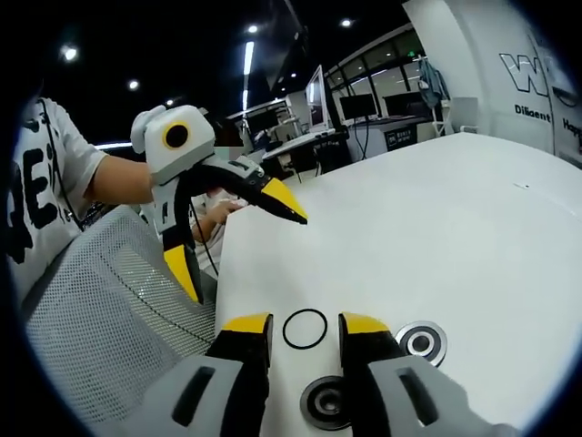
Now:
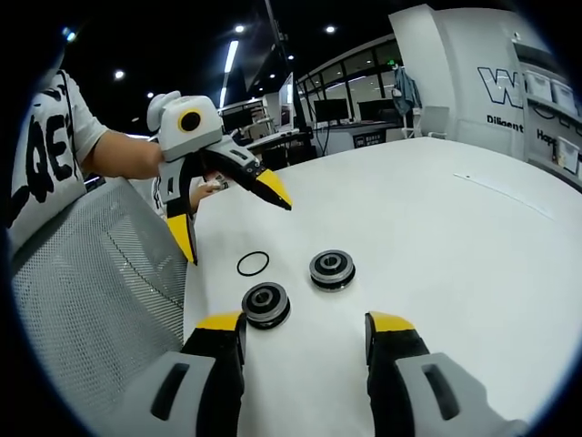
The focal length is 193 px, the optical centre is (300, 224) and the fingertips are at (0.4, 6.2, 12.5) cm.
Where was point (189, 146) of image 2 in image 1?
[181, 163]
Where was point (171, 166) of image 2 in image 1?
[165, 189]
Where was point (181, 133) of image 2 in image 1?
[168, 151]
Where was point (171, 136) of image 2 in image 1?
[158, 155]
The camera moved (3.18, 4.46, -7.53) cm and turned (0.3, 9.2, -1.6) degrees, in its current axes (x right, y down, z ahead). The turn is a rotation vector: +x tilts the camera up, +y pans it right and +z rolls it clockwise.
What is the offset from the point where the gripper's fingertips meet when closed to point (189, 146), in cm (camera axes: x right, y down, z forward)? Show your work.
In image 1: (181, 163)
Lens distortion: too large to triangulate
Depth by eye: about 18.0 cm
Right of the camera: about -12.5 cm
Down from the camera: about -8.8 cm
Offset = (right, down, depth) - fingertips = (-12.5, -8.8, 18.0) - (0.4, 6.2, 12.5) = (-12.9, -15.0, 5.5) cm
If I closed now, would that point be between the fingertips? no
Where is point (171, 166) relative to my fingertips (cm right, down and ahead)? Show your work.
In image 1: (165, 189)
Lens distortion: too large to triangulate
Depth by eye: about 17.8 cm
Right of the camera: about -14.7 cm
Down from the camera: about -6.6 cm
Offset = (right, down, depth) - fingertips = (-14.7, -6.6, 17.8) - (0.4, 6.2, 12.5) = (-15.1, -12.8, 5.3) cm
If I closed now, would that point be between the fingertips? no
